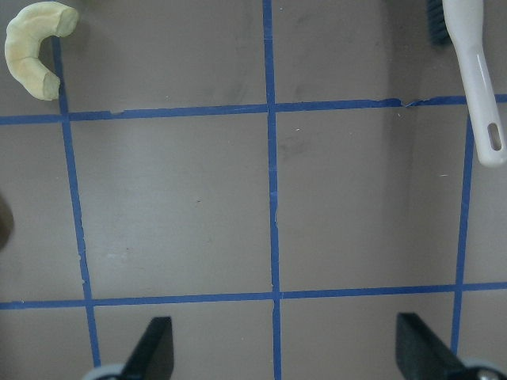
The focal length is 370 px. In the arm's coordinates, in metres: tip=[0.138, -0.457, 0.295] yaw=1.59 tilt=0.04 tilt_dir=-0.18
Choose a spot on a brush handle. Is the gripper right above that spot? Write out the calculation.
Brush handle: at (463, 15)
Spot straight below the gripper: (267, 205)
Offset right in the image ≈ 0.198 m
Offset up in the image ≈ 0.201 m
Image right, in the arm's axes = (cos(yaw), sin(yaw)) = (cos(1.59), sin(1.59)) = (-0.019, 1.000)
Image up, in the arm's axes = (-sin(yaw), cos(yaw)) = (-1.000, -0.019)
Move = offset right × image right + offset up × image up = 0.198 × (-0.019, 1.000) + 0.201 × (-1.000, -0.019) = (-0.205, 0.194) m
New position = tip + move = (0.138, -0.457) + (-0.205, 0.194) = (-0.067, -0.263) m
Distance to move = √((-0.205)² + 0.194²) = 0.282 m
Lined up (within 0.02 m)? 0.282 ≥ 0.02, so no
